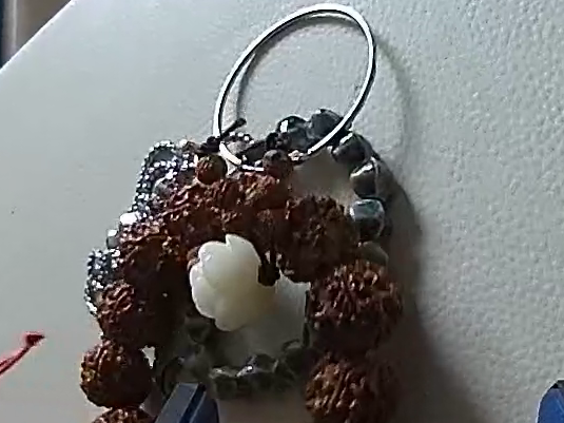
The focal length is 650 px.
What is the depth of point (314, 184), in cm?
15.9
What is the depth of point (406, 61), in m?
0.155
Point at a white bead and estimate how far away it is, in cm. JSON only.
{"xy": [232, 296], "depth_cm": 12.8}
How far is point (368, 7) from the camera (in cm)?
16.5
